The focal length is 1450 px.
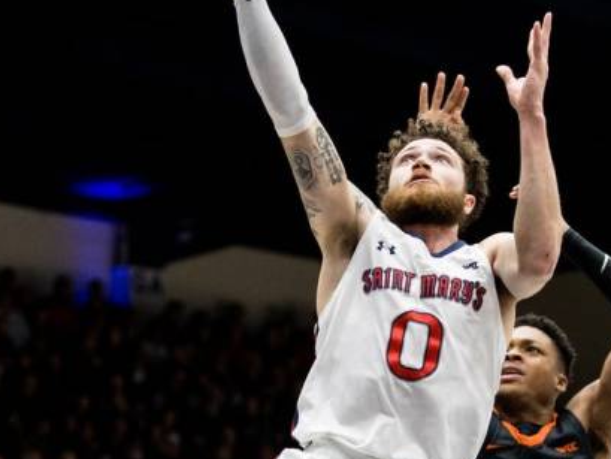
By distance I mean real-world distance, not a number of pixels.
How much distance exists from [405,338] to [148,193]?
1515cm

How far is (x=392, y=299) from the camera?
13.6 feet

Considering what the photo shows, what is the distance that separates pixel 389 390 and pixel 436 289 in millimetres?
350

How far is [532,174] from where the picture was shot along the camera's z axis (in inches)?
161

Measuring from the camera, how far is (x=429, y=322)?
413 centimetres

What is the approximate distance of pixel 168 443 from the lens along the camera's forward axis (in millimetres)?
15015

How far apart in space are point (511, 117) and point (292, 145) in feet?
38.7

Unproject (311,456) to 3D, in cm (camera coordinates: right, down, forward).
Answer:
(2, 63, 399)

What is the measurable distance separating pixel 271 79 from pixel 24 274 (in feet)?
51.0

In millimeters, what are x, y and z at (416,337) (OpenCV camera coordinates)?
(314, 305, 4093)

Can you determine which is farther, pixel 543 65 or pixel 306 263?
pixel 306 263

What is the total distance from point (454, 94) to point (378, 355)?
1.28 meters

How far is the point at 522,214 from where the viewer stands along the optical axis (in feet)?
13.5

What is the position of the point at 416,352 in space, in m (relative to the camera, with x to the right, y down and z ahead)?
(0.31, 0.35, 4.08)

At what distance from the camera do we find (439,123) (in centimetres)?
476

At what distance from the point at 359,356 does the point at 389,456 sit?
0.30 m

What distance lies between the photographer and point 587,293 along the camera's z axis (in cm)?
2320

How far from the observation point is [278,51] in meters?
4.08

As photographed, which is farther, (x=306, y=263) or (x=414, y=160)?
(x=306, y=263)

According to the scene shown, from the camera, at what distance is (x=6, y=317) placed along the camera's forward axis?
16.4 meters
